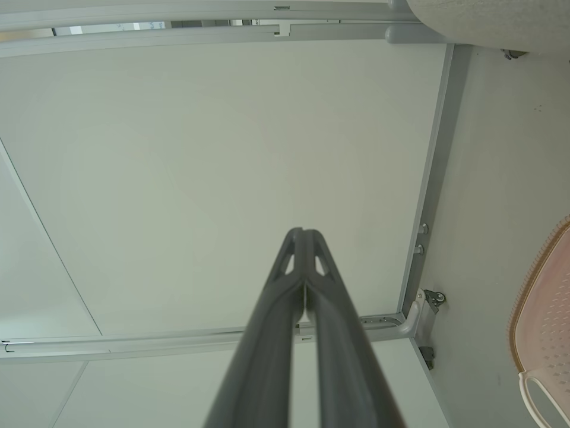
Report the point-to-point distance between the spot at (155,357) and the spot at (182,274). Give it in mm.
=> Approx. 315 millimeters.
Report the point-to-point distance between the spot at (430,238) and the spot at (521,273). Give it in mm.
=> Approx. 397 millimeters.
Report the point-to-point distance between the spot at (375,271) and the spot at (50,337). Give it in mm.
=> Approx. 1301 millimeters.
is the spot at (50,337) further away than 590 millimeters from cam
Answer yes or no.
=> Yes.
